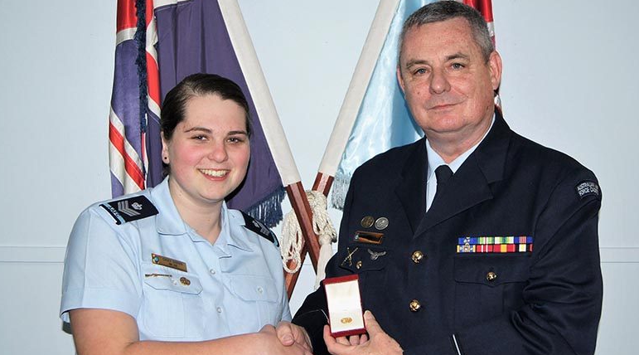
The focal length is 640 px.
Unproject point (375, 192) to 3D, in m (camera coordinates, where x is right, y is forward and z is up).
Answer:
(0.19, 2.11, -0.05)

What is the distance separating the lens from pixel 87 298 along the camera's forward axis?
1746mm

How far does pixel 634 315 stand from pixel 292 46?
2.03 metres

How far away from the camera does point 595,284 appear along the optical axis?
1.62m

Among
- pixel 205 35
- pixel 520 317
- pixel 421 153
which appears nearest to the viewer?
pixel 520 317

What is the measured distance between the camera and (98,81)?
311 centimetres

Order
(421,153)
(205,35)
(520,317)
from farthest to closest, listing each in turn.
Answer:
(205,35), (421,153), (520,317)

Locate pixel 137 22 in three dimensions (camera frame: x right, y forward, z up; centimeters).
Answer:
(-78, 276, 66)

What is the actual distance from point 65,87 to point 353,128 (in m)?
1.43

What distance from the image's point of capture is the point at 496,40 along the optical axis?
119 inches

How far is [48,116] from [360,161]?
1.53 metres

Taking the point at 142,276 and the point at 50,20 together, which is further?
the point at 50,20

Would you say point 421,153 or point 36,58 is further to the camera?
point 36,58

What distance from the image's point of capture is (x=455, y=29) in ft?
6.18

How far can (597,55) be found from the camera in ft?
9.73

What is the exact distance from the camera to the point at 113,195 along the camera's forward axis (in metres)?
2.71

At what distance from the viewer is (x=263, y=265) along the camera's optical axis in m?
2.22

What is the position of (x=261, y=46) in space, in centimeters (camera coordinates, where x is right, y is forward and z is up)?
(-28, 310, 63)

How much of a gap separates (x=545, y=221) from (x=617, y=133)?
154cm

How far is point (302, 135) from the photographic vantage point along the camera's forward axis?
3098 millimetres

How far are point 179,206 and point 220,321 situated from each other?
404 millimetres

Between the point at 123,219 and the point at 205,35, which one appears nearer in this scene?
the point at 123,219

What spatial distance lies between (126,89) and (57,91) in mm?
577
